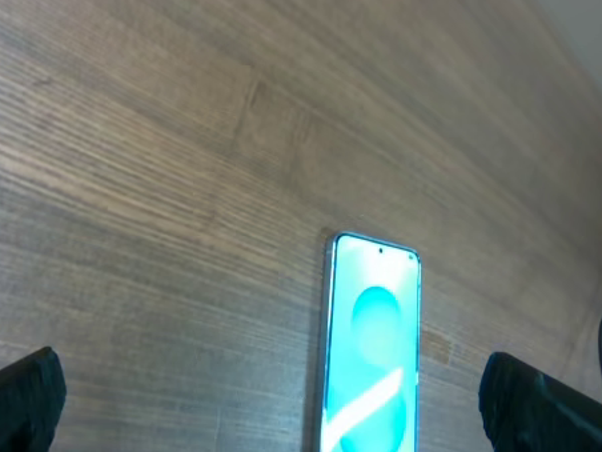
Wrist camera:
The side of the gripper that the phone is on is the right.
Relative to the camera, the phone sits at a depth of 0.24 m.
